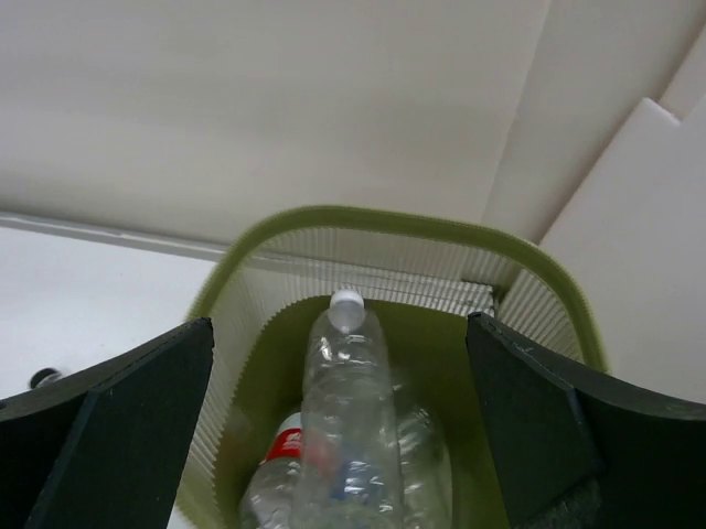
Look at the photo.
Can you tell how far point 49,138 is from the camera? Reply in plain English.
It's 640 mm away.
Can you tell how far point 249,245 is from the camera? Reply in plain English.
It's 313 mm away.
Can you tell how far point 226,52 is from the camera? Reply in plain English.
It's 505 mm away.
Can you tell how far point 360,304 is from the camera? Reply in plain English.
It's 385 mm away.
